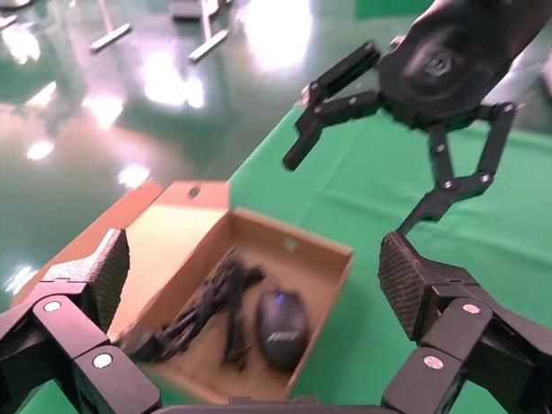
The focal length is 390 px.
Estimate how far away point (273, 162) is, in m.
0.727
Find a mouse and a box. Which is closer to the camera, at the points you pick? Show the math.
Mouse: at (281, 314), depth ≈ 45.4 cm
Box: at (185, 230), depth ≈ 60.2 cm
Comparison: 45.4 < 60.2
Answer: mouse
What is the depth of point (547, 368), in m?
0.091
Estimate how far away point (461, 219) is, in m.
0.577
